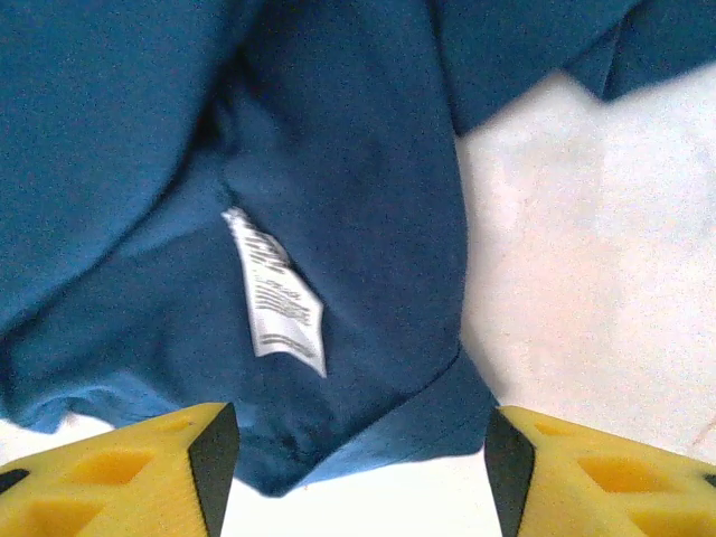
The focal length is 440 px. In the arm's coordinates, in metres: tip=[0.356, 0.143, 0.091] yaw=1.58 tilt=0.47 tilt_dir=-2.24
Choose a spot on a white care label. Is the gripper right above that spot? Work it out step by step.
White care label: pixel (278, 295)
Spot straight below the gripper: (418, 351)
Gap right in the image ≈ -0.055 m
Gap up in the image ≈ 0.012 m
Image right, in the arm's axes = (cos(yaw), sin(yaw)) = (cos(1.58), sin(1.58)) = (-0.009, 1.000)
Image up, in the arm's axes = (-sin(yaw), cos(yaw)) = (-1.000, -0.009)
Move = gap right × image right + gap up × image up = -0.055 × (-0.009, 1.000) + 0.012 × (-1.000, -0.009) = (-0.012, -0.055) m
New position = tip + move = (0.356, 0.143) + (-0.012, -0.055) = (0.344, 0.088) m
Length of the move = √((-0.012)² + (-0.055)²) = 0.056 m
Lined up (within 0.02 m)? 0.056 ≥ 0.02, so no
